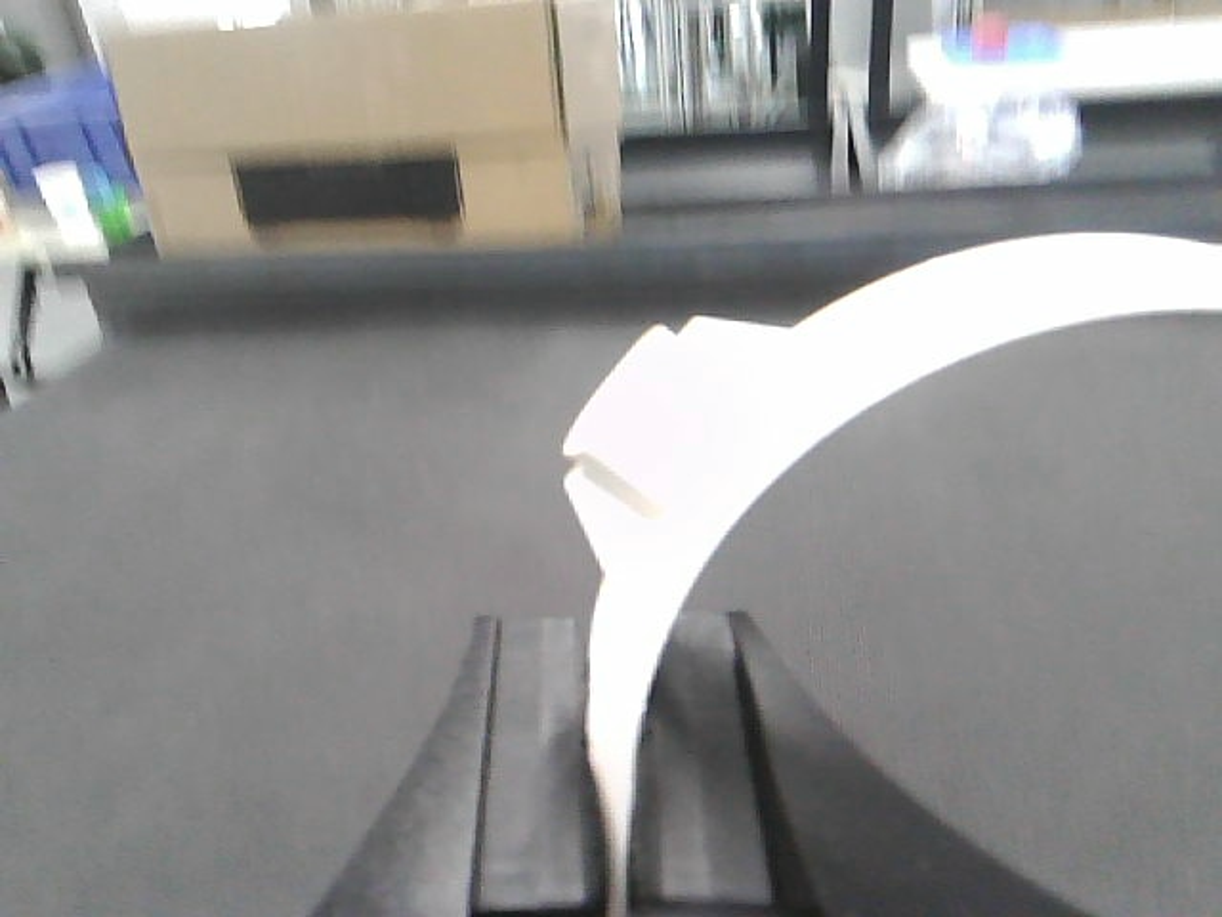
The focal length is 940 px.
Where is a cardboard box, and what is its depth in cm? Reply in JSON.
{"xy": [440, 125], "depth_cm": 89.3}
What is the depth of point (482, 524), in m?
0.62
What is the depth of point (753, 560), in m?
0.56
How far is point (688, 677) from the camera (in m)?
0.10
